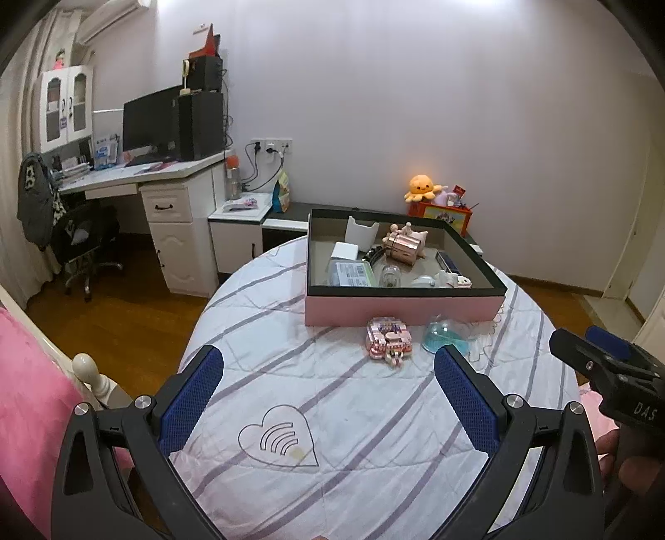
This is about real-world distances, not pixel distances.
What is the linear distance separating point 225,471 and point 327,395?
0.121 m

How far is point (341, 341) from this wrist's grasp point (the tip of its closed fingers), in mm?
161

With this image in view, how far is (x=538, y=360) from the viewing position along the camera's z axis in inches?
9.95

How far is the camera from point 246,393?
0.711 ft

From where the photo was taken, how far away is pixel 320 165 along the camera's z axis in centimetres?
139.1

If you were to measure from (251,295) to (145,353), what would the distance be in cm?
105.6

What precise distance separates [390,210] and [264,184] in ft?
2.541

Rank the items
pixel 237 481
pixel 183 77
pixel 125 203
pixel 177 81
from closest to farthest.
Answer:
pixel 237 481, pixel 183 77, pixel 177 81, pixel 125 203

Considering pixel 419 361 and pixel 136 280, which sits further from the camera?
pixel 136 280

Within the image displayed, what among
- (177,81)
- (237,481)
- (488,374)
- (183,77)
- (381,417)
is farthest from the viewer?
(177,81)

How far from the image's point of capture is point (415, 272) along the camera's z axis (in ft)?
1.344

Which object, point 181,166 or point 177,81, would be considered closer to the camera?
point 181,166

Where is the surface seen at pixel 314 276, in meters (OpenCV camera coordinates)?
(-0.017, 0.005, 0.378)

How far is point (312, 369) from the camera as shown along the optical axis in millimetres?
250

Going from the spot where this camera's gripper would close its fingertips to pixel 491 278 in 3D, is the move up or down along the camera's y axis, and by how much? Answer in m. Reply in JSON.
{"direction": "up", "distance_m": 0.027}

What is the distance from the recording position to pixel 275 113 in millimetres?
1228

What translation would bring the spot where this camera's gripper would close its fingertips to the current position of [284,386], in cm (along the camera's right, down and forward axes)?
(-4.0, 7.5, 9.9)

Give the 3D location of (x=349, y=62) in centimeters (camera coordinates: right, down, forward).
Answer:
(12.3, -113.5, 103.3)

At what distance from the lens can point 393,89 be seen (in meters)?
1.101

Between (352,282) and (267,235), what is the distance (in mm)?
1022

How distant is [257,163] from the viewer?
4.538ft

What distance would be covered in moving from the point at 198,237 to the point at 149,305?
1.760ft

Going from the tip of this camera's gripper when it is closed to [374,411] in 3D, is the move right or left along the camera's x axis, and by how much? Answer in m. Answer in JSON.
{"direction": "right", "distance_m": 0.045}

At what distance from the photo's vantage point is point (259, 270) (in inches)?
15.21

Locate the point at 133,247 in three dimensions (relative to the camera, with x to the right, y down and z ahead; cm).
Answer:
(-160.6, -21.1, 169.0)

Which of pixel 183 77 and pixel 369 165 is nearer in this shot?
pixel 183 77

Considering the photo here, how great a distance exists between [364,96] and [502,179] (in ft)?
3.300
